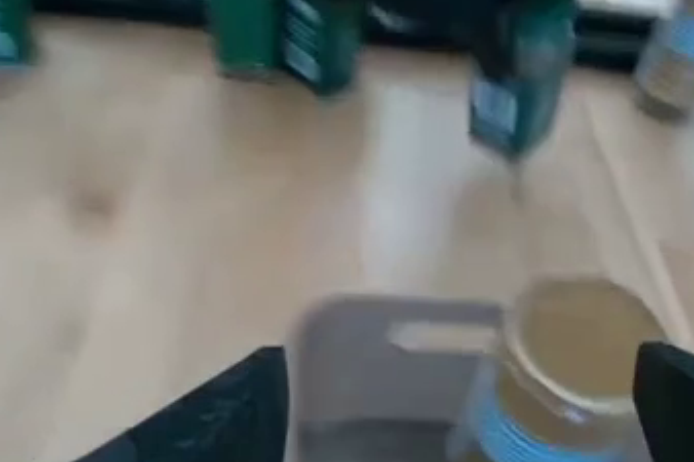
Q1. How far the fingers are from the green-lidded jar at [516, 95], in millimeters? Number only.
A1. 297

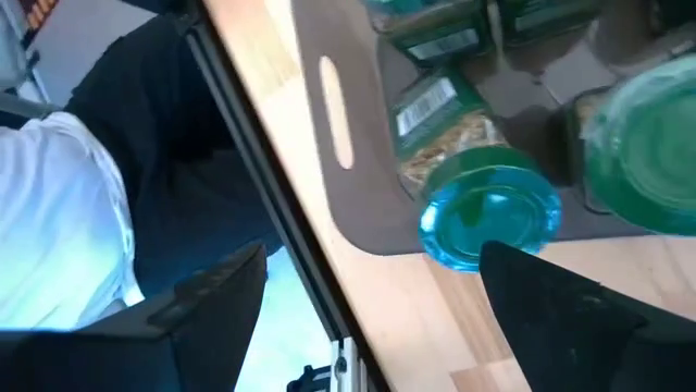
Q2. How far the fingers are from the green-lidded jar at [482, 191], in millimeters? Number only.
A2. 39

